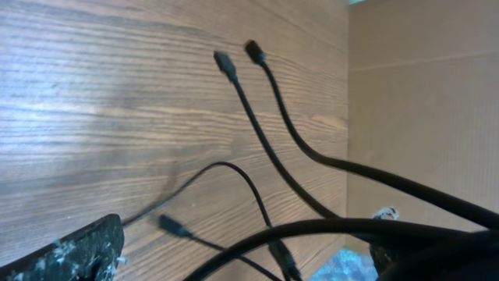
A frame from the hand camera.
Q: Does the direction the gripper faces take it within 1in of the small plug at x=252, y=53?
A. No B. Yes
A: B
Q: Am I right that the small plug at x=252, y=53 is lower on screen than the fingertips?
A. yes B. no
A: B
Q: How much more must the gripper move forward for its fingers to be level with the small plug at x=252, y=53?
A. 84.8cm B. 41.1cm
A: B
